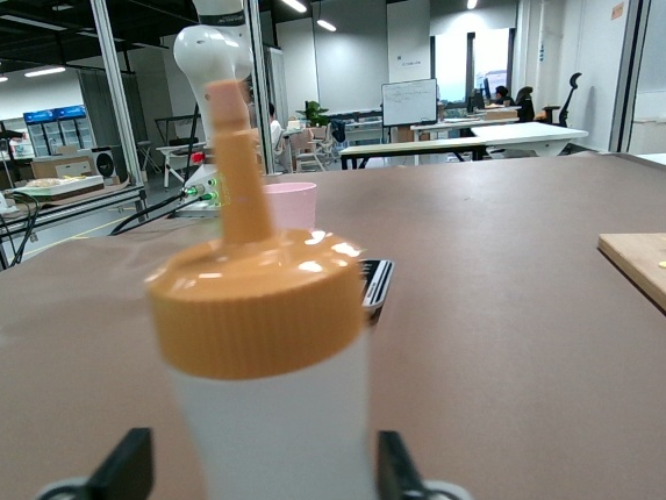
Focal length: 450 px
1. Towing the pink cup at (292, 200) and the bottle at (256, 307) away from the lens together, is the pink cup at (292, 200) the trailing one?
no
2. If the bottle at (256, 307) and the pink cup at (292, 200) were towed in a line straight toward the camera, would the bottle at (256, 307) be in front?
yes
